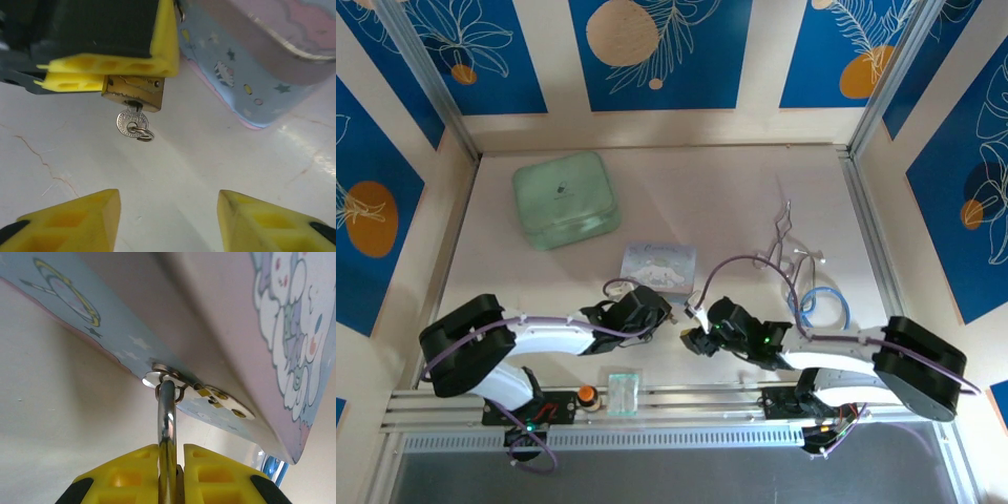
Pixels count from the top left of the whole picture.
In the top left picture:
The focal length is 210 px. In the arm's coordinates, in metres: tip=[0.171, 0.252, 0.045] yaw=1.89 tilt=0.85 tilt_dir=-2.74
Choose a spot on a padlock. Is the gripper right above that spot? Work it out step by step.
Padlock: at (135, 93)
Where the gripper would land: (174, 201)
Offset right in the image ~ -0.016 m
Offset up in the image ~ 0.048 m
Image right, in the arm's axes = (cos(yaw), sin(yaw)) = (cos(1.89), sin(1.89)) = (-0.314, 0.949)
Image up, in the arm's axes = (-sin(yaw), cos(yaw)) = (-0.949, -0.314)
Move = offset right * image right + offset up * image up = -0.016 * (-0.314, 0.949) + 0.048 * (-0.949, -0.314) = (-0.041, -0.030) m
Goal = tip + move = (0.171, 0.252) + (-0.041, -0.030) = (0.130, 0.222) m
Length of the move = sqrt((-0.041)**2 + (-0.030)**2) = 0.051 m
Lined up (within 0.02 m)? 0.051 >= 0.02, so no
